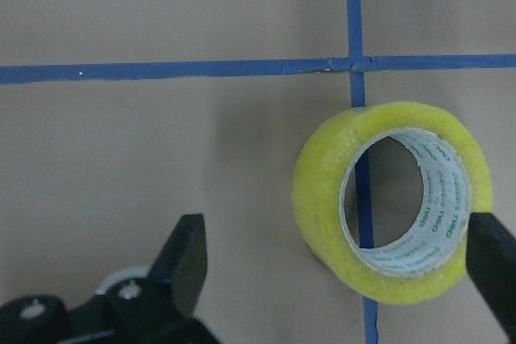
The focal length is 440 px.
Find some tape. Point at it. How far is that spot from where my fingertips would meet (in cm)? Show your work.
Where the fingertips would meet: at (335, 225), depth ≈ 15.9 cm
Tape: at (417, 267), depth ≈ 24.7 cm
Ahead = object depth - fingertip depth = 24.7 - 15.9 = 8.8 cm
Right of the fingertips ≈ 5.3 cm
Down from the fingertips ≈ 4.5 cm
Straight-line distance = sqrt(ahead^2 + right^2 + down^2) = sqrt(8.8^2 + 5.3^2 + 4.5^2) = 11.2 cm
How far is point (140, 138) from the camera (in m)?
0.253
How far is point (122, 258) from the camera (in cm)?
24.8
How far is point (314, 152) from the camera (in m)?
0.248
